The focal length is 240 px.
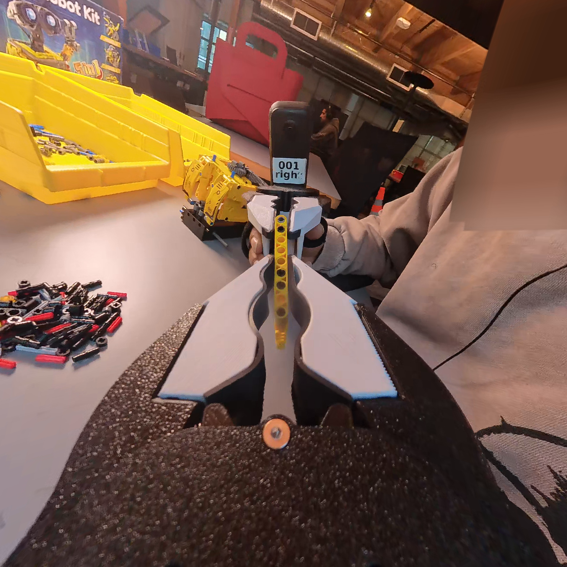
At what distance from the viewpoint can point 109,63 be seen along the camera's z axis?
20.73 inches

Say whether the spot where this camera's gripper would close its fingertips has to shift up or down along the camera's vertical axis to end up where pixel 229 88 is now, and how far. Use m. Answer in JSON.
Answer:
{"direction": "up", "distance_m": 0.708}

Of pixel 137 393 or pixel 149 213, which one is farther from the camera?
pixel 149 213

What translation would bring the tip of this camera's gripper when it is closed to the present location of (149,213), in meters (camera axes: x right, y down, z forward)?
(-0.209, -0.095, 0.219)

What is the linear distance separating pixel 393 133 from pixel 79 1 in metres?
1.126

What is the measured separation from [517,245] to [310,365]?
241 mm

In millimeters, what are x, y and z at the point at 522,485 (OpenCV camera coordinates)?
(153, 129, 152)

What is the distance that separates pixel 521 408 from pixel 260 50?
1179 millimetres

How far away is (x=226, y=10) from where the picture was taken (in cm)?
414.9

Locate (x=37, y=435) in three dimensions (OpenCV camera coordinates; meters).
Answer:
(-0.144, 0.088, 0.139)

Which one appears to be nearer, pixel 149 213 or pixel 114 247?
pixel 114 247

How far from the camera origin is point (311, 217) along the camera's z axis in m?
0.189

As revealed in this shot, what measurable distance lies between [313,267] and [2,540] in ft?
1.124

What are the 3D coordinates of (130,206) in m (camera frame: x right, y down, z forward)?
(-0.238, -0.120, 0.370)

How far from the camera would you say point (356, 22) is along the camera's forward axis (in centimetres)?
479.0

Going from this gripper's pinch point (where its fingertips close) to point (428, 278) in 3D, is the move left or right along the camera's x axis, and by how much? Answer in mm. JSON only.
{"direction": "right", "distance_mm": 166}

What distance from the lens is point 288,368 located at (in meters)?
0.243

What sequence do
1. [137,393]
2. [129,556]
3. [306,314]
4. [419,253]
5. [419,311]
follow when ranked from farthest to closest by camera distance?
[419,253], [419,311], [306,314], [137,393], [129,556]

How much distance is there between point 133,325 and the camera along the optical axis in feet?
0.707

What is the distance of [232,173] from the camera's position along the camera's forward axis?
0.327 meters

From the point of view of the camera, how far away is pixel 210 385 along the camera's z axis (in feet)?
0.216

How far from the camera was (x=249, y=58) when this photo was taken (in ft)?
2.751

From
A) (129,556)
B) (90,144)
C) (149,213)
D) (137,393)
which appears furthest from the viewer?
(90,144)

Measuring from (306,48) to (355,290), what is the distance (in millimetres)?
6708

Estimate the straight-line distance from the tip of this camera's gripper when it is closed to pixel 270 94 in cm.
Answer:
100.8

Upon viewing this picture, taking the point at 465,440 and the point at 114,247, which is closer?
the point at 465,440

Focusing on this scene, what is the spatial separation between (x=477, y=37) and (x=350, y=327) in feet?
15.862
